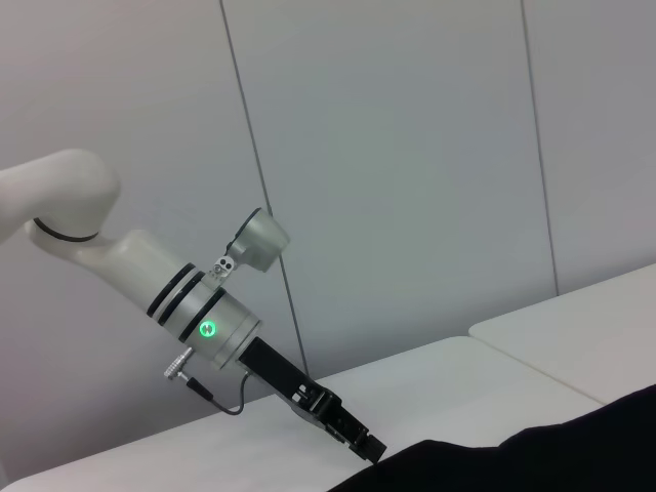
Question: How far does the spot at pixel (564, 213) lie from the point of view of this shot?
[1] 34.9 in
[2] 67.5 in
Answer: [1] 34.9 in

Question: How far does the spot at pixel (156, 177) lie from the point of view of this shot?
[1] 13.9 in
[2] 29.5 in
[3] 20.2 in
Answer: [2] 29.5 in

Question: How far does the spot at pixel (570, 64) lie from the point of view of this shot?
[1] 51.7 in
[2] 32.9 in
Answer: [2] 32.9 in

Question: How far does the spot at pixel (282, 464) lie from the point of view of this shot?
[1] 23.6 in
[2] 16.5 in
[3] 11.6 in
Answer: [1] 23.6 in

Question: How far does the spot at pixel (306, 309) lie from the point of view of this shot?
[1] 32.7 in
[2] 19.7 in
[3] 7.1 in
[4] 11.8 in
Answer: [1] 32.7 in

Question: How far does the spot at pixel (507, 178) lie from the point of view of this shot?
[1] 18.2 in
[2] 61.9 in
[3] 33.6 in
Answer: [3] 33.6 in

